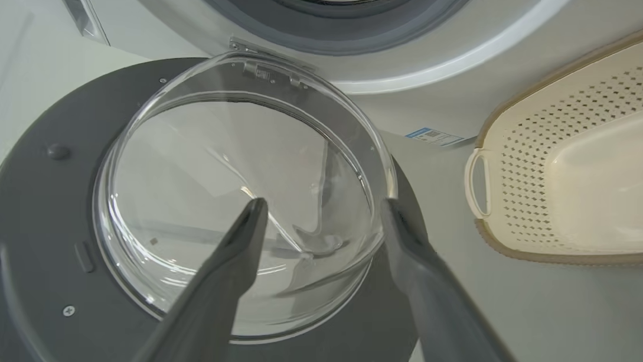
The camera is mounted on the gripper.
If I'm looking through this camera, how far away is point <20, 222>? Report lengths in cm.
19.3 cm
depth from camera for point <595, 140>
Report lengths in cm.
37.0 cm
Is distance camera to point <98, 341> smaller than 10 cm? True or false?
false
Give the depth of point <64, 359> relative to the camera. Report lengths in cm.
17.3 cm
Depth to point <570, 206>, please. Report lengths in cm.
38.8 cm
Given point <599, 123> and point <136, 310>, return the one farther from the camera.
point <599, 123>
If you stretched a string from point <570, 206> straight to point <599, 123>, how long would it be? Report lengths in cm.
11.1 cm
